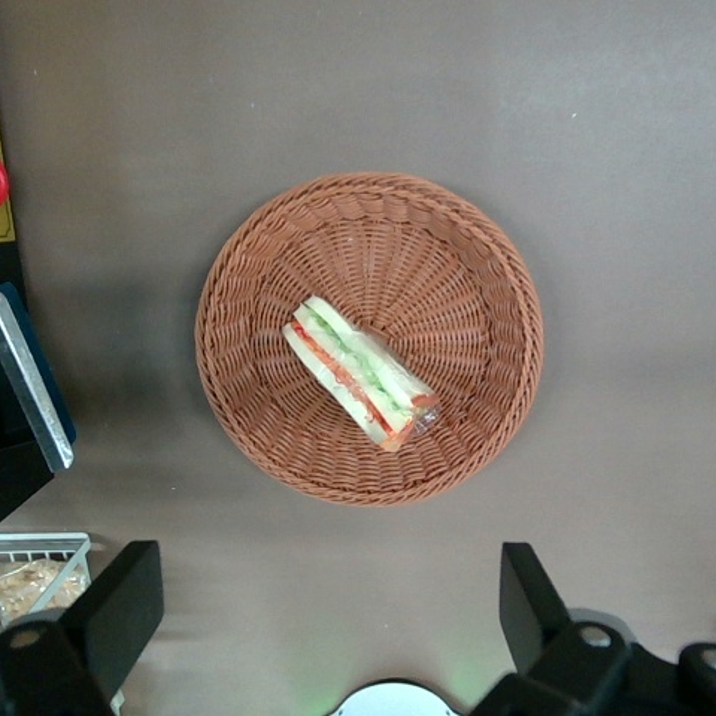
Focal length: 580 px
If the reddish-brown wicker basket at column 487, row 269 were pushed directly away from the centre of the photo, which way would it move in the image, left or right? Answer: Right.
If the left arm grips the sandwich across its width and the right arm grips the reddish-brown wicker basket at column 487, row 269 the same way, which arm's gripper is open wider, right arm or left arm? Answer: Right arm.
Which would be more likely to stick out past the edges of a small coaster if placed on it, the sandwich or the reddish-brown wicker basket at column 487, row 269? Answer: The reddish-brown wicker basket.
